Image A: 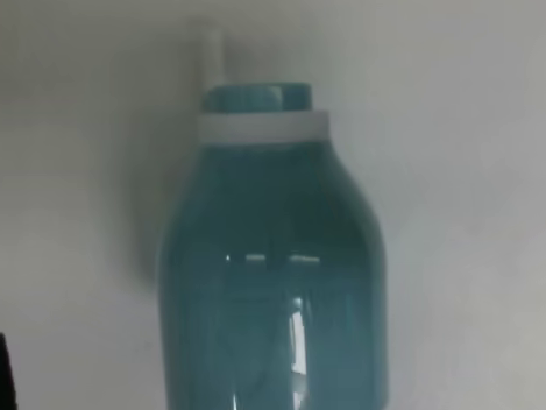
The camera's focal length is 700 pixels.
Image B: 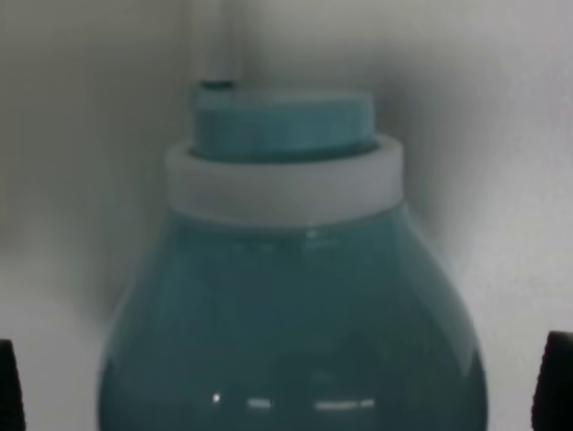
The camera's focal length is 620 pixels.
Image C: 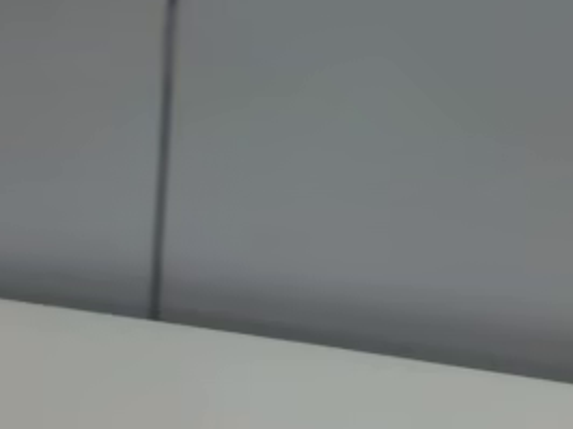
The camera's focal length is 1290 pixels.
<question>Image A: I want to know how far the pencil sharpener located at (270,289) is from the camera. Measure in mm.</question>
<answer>about 163mm</answer>
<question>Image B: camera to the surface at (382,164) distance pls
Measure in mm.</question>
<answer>about 155mm</answer>
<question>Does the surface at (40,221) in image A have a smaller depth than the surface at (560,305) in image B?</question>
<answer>no</answer>
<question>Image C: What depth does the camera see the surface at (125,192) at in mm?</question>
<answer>about 762mm</answer>
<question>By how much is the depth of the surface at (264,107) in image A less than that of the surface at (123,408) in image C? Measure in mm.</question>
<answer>592mm</answer>
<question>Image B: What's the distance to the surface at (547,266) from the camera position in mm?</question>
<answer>about 165mm</answer>
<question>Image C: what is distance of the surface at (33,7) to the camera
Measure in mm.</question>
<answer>about 674mm</answer>
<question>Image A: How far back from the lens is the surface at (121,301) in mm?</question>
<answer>about 256mm</answer>
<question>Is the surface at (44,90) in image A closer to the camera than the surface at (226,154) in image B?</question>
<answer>no</answer>
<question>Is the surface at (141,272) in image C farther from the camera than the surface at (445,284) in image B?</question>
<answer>yes</answer>
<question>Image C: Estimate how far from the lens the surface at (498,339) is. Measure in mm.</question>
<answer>about 819mm</answer>
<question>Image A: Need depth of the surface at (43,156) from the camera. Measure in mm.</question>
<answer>about 249mm</answer>
